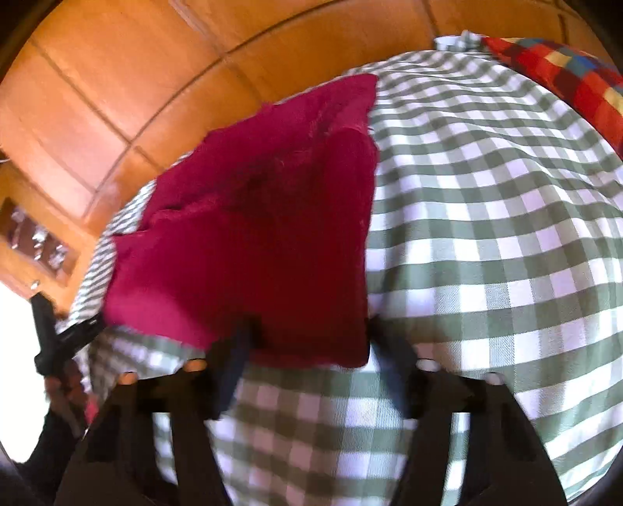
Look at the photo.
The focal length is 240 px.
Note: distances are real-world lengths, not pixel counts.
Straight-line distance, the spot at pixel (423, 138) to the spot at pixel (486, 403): 20 centimeters.
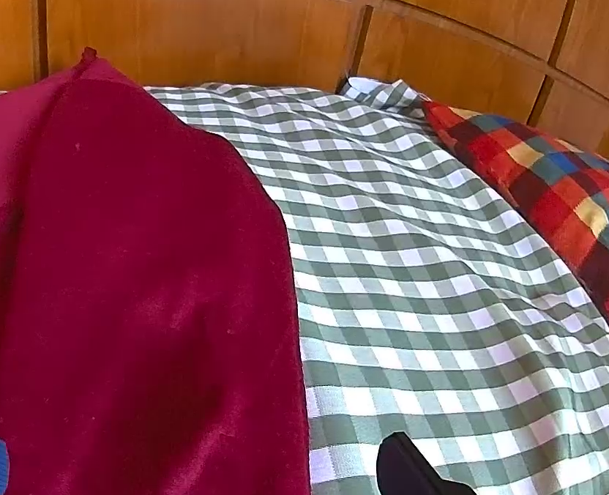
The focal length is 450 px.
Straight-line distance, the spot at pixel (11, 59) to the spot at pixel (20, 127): 26 centimeters.
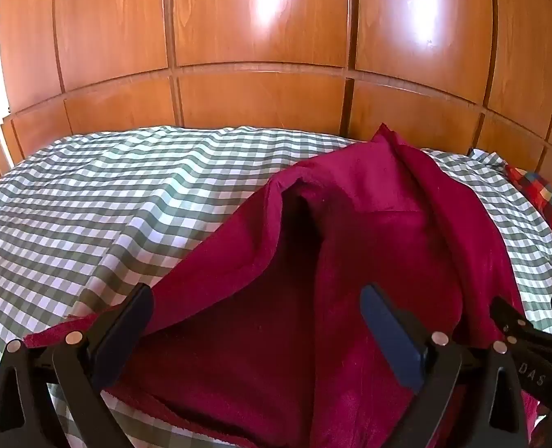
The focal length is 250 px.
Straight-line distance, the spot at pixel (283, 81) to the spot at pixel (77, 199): 46 centimeters.
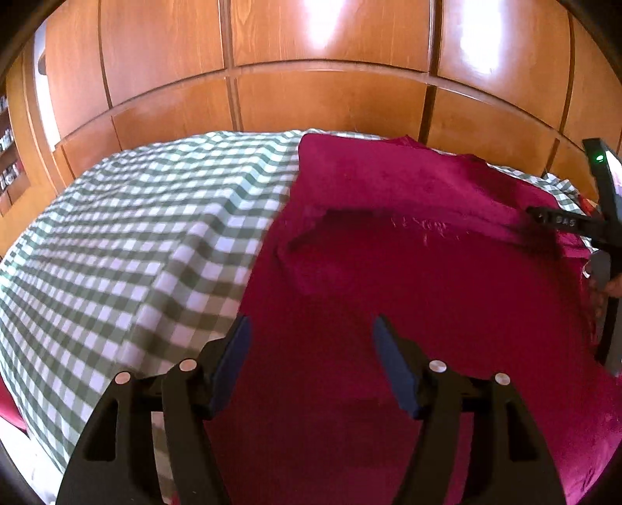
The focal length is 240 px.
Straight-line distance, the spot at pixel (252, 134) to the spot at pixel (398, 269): 36 centimeters.
